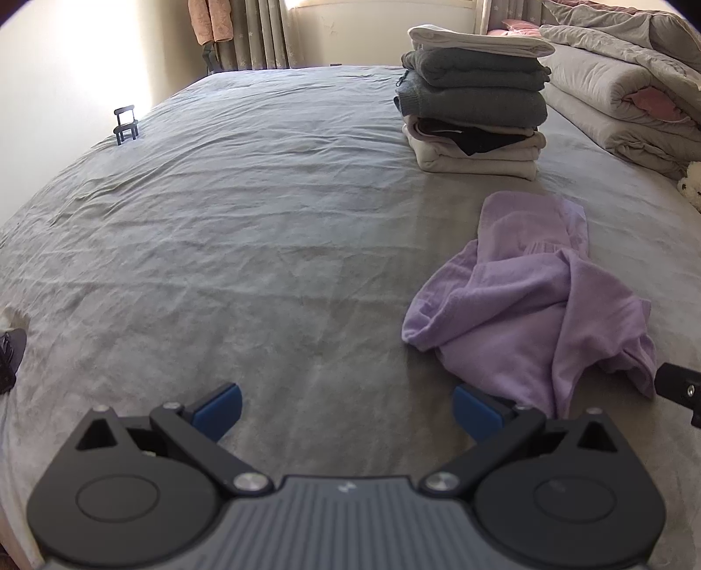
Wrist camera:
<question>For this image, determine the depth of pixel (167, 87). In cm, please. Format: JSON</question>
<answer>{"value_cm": 160.3}</answer>
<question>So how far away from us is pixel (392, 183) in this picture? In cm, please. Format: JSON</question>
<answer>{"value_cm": 36.3}</answer>
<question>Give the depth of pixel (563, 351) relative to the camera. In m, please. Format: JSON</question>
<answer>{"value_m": 0.155}</answer>
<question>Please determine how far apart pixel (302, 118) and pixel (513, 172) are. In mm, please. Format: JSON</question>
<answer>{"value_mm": 423}</answer>
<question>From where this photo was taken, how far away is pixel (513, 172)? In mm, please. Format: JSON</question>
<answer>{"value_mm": 375}</answer>
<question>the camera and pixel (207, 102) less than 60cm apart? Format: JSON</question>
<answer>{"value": false}</answer>
